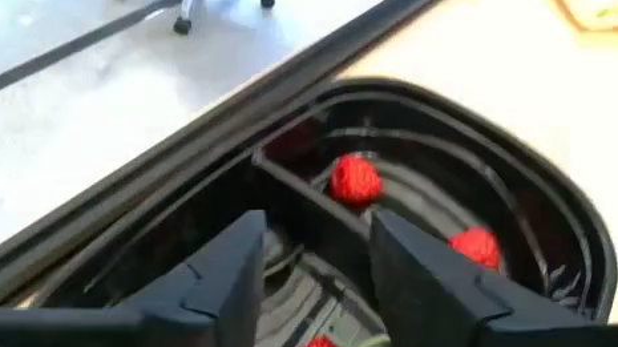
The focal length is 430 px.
closest between the spot at 81,23 and the spot at 537,126: The spot at 537,126.
closest between the spot at 597,21 and the spot at 120,101: The spot at 597,21.
closest between the spot at 431,198 and the spot at 156,270: The spot at 156,270.
